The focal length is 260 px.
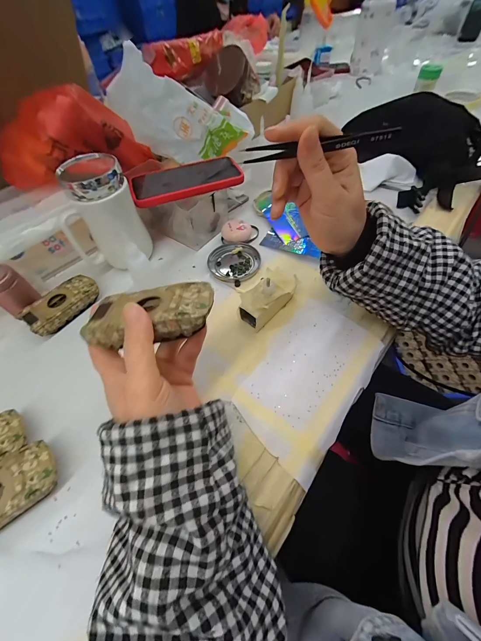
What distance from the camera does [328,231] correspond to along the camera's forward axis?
0.245m

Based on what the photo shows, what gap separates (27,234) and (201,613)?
1.425 ft

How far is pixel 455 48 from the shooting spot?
117.7cm

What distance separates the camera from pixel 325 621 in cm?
21.5

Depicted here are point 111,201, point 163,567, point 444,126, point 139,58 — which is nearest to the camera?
point 163,567

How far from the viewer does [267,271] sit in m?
0.352

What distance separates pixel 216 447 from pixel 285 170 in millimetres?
229

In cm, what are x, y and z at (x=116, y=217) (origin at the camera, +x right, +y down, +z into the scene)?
(-16.8, -13.9, 36.0)

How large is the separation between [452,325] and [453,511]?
7.18 inches

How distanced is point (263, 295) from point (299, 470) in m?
0.190

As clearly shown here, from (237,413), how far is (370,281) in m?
0.190

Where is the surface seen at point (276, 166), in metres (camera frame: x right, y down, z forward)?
(0.031, -0.134, 0.230)

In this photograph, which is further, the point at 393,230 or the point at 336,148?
the point at 393,230

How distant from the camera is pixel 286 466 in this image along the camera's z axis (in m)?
0.245

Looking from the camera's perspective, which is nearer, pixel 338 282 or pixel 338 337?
pixel 338 282

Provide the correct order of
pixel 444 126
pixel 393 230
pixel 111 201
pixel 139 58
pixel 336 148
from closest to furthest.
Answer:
pixel 336 148, pixel 393 230, pixel 111 201, pixel 139 58, pixel 444 126

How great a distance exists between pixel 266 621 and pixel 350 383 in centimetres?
20.2

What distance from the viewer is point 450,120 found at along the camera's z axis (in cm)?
48.2

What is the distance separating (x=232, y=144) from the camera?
49.3cm

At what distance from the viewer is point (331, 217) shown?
233 millimetres

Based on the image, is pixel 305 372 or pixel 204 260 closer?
pixel 305 372

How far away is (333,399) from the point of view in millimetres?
281

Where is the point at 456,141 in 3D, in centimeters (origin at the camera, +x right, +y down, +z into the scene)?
(40.9, -33.9, 50.2)
